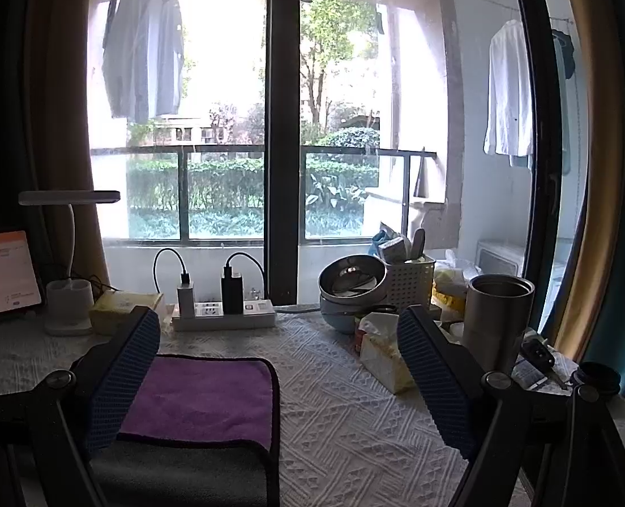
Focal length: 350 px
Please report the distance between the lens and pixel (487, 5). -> 77.3cm.
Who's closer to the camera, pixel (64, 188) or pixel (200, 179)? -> Pixel (64, 188).
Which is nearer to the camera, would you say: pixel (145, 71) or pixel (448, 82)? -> Pixel (145, 71).
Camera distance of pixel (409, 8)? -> 72.3cm.
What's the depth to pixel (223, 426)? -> 35.2cm.
